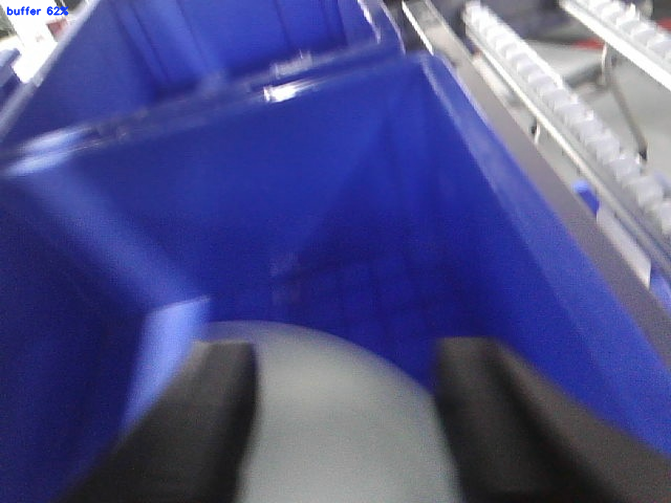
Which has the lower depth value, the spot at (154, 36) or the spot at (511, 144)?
The spot at (511, 144).
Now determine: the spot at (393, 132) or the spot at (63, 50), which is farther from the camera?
The spot at (63, 50).
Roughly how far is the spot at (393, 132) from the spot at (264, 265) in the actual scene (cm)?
16.4 centimeters.
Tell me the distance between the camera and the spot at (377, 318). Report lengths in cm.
41.4 centimeters.
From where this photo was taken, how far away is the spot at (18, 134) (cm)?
44.0 centimeters.
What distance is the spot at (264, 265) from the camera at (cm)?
45.9 centimeters.
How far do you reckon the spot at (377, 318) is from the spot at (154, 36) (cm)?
58.6 centimeters.
